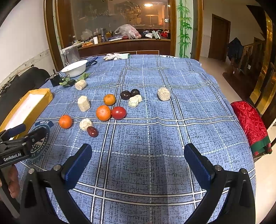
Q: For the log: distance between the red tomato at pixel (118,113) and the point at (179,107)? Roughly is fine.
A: 15 cm
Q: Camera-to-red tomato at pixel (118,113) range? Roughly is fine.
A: 23 cm
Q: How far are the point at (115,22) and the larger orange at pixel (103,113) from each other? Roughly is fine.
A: 112 cm
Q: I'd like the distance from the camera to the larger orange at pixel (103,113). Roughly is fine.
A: 23 cm
